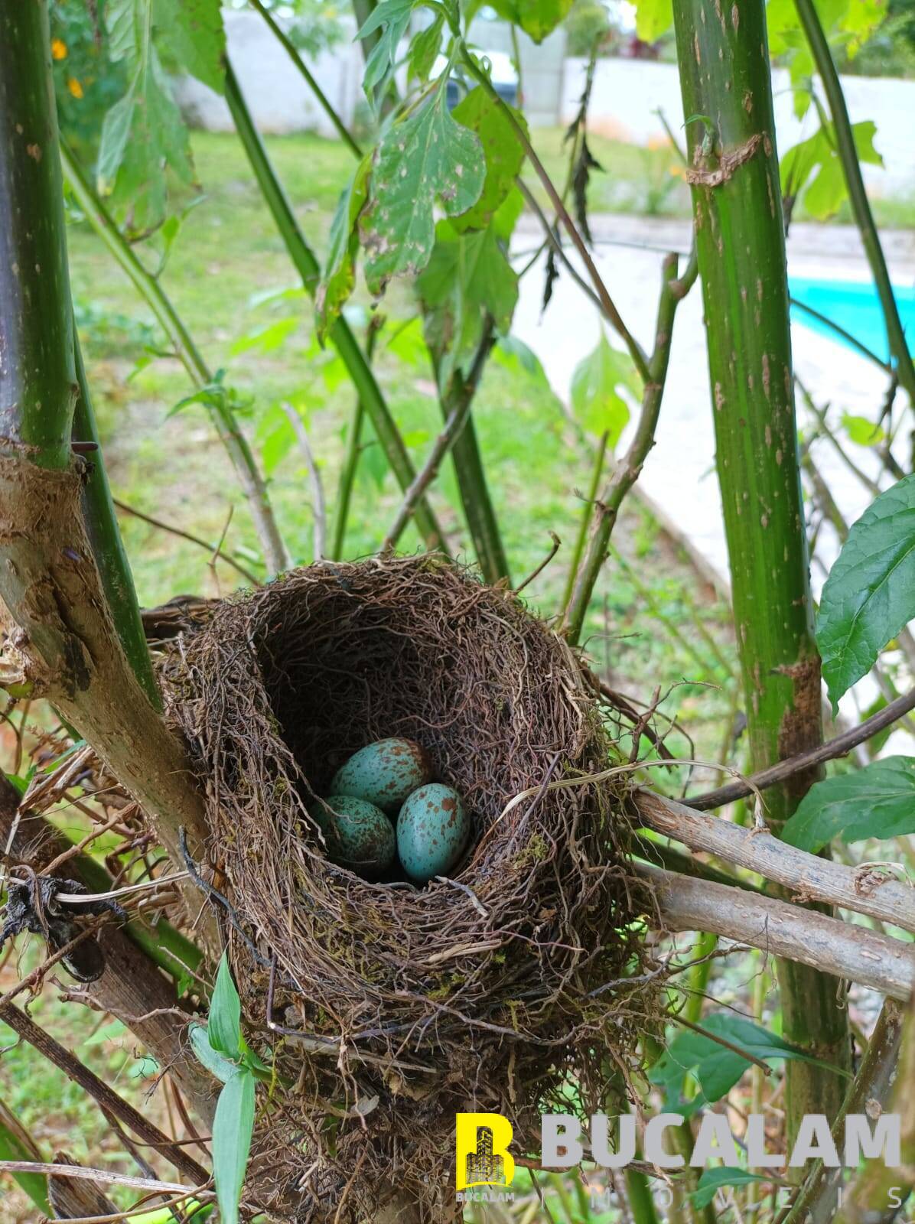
measured depth of the spot at pixel (772, 686) (centimeters):
52.8
depth of the green leaf at (418, 187) (centimeters):
53.2
the bamboo-like stalk at (343, 326) depth value (centimeters):
64.8
more distant of the spot at pixel (17, 889) / the spot at pixel (11, 59):
spot at pixel (17, 889)
lens-to-spot at pixel (39, 917) distance (centimeters):
47.4
distance from the spot at pixel (772, 686) to the bamboo-like stalk at (343, 326) (centimeters):
26.1
